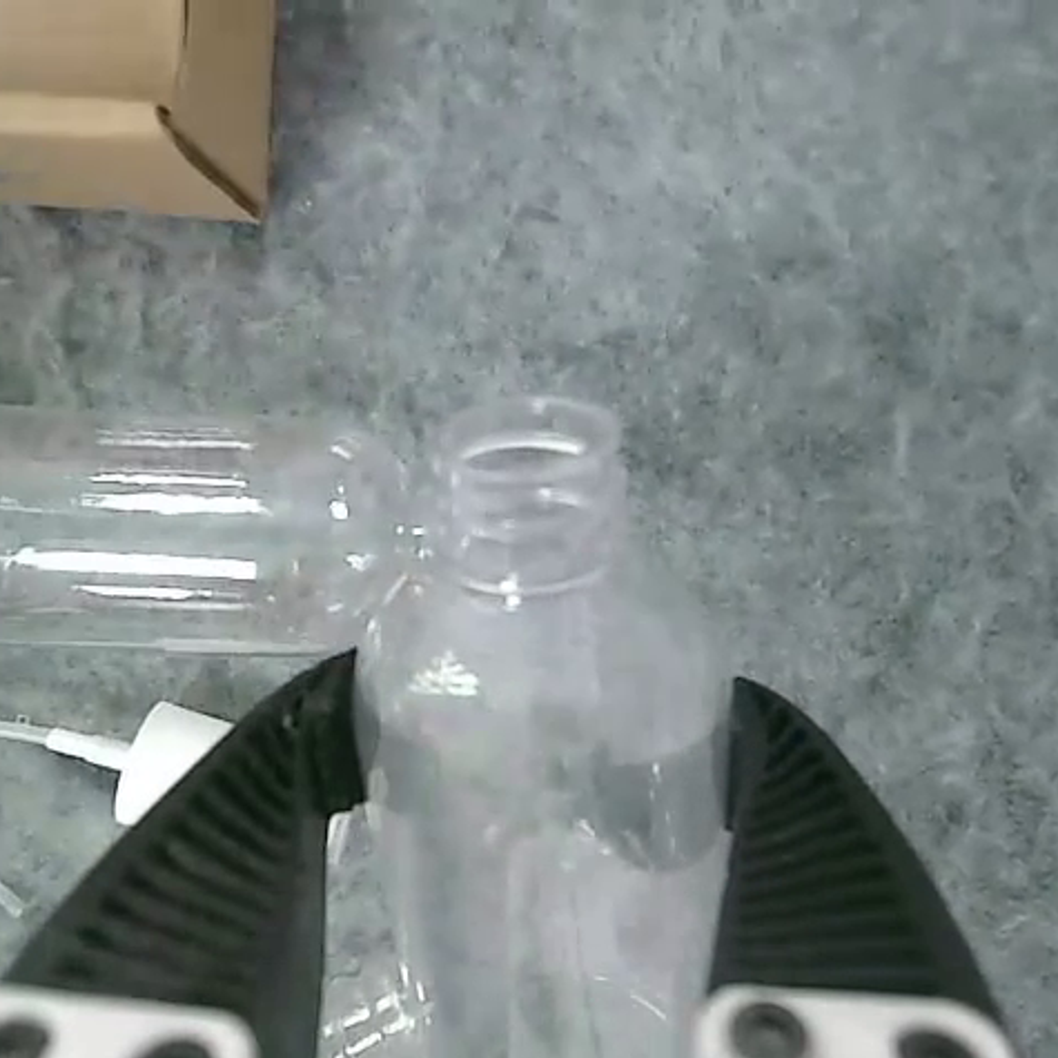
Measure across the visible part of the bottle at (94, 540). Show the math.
Physical span ≈ 4.5 cm
Edges: (91, 641), (99, 414)
Span in pixels = sqrt((99 - 91)^2 + (641 - 414)^2) = 227 px
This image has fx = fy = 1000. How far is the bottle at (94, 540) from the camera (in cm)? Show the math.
Distance from the camera = focal length * physical span / span in pixels = 1000 * 4.5 / 227 = 19.8 cm
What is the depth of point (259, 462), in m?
0.198
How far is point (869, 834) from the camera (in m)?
0.100
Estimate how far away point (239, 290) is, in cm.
19.9
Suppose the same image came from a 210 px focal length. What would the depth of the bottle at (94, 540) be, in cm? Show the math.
Distance from the camera = focal length * physical span / span in pixels = 210 * 4.5 / 227 = 4.2 cm
